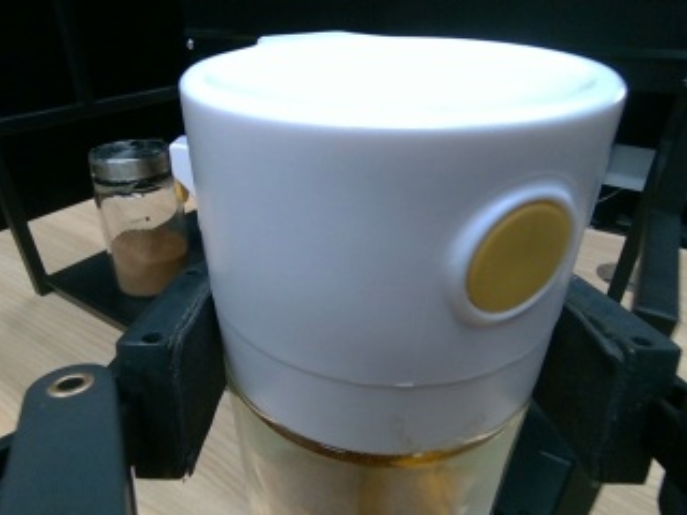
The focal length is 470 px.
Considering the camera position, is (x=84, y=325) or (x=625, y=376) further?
(x=84, y=325)

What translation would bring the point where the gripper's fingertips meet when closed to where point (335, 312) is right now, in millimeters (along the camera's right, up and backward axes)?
(-7, 2, 55)

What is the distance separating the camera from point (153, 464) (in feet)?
0.230

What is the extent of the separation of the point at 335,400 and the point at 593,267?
1.206ft

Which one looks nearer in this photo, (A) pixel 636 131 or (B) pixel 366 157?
(B) pixel 366 157

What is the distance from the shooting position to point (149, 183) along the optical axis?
0.294 meters

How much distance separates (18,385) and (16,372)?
13 millimetres

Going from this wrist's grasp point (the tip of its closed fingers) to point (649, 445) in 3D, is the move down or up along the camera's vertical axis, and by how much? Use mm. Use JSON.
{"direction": "down", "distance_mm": 19}

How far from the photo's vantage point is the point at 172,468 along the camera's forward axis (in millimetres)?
70

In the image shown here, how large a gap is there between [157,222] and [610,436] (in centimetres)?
29.1

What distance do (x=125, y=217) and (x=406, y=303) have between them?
28.7 centimetres

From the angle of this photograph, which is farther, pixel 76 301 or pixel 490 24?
pixel 76 301

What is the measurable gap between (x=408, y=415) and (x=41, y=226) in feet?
1.628

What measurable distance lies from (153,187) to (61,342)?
0.117 metres

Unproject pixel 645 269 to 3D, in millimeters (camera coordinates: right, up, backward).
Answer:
(84, -3, -132)

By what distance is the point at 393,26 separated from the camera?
28.7cm

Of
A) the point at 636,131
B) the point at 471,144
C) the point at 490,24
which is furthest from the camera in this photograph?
the point at 636,131

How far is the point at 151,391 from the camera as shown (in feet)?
0.218

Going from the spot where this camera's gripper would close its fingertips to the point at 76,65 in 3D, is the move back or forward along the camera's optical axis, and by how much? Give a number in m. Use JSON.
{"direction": "forward", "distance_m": 0.211}

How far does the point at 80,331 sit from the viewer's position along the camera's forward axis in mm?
305

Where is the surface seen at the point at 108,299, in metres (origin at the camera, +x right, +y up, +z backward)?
(-0.164, -0.029, -0.320)

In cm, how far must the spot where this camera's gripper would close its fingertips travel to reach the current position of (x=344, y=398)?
5.0

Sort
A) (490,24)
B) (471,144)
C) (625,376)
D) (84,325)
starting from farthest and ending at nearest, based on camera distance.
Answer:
1. (84,325)
2. (490,24)
3. (625,376)
4. (471,144)

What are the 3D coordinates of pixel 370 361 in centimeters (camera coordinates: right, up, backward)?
(0.3, -1.4, -6.1)

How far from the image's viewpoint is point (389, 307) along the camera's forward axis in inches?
2.22

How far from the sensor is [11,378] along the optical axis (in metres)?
0.265

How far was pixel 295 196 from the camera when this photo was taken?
0.051 meters
